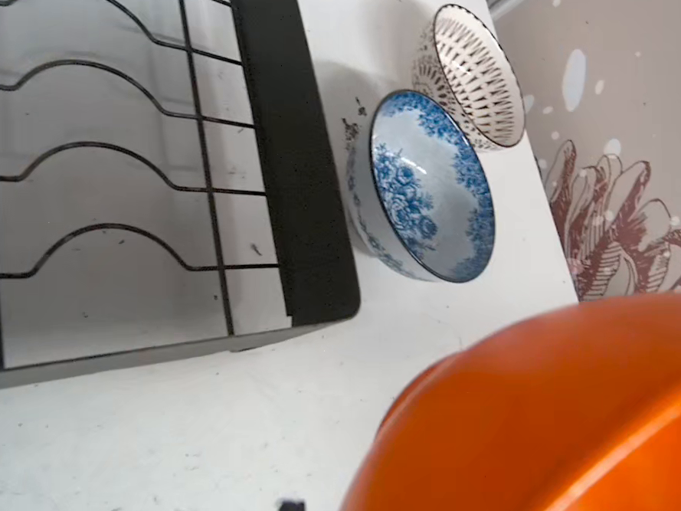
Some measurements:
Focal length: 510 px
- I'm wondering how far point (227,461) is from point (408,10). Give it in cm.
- I get 39 cm.
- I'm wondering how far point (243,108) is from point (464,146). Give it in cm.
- I get 16 cm.
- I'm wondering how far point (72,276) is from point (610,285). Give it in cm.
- I get 56 cm.
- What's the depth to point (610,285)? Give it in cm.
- It's about 59 cm away.
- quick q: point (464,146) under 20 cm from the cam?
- no
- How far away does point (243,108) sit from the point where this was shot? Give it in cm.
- Somewhere near 29 cm.
